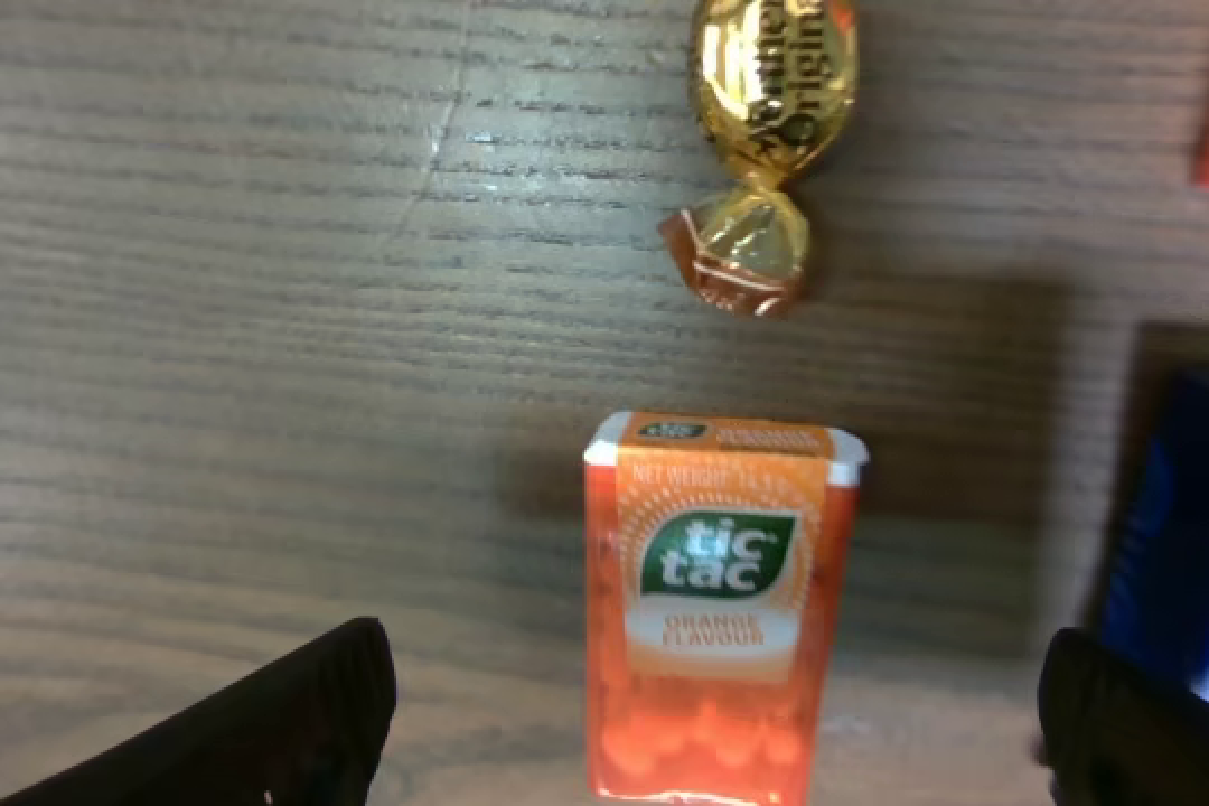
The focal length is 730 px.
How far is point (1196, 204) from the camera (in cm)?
9.7
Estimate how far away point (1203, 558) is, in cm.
9.1
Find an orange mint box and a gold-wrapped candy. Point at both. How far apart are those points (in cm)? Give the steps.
Orange mint box: at (719, 493), depth ≈ 9.7 cm
Gold-wrapped candy: at (773, 45), depth ≈ 8.5 cm
Difference in the image plane ≈ 5.4 cm
Depth difference = 9.7 − 8.5 = 1.2 cm
Straight-line distance = √(difference in the image plane² + depth difference²) = √(5.4² + 1.2²) = 5.5 cm
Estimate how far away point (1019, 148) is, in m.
0.10
